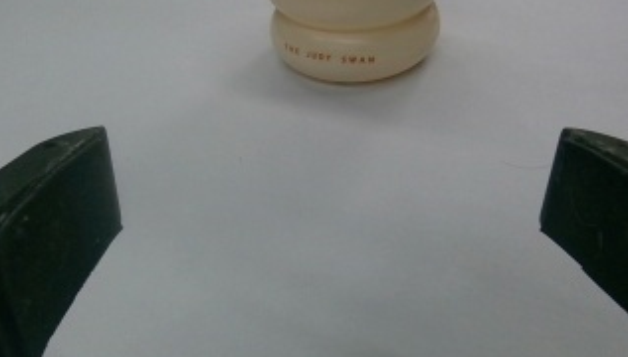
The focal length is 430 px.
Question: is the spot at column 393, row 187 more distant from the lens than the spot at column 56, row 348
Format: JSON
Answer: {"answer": true}

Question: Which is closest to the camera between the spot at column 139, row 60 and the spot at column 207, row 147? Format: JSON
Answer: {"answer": "spot at column 207, row 147"}

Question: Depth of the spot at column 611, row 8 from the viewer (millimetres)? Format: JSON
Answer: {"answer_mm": 279}

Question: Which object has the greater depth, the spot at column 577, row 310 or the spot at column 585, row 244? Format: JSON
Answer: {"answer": "spot at column 577, row 310"}

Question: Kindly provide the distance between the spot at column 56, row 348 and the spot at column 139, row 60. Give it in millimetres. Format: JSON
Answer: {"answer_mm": 196}

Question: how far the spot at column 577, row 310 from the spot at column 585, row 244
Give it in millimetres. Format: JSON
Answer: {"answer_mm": 71}

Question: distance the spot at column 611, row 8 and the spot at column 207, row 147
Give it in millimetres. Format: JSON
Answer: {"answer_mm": 274}

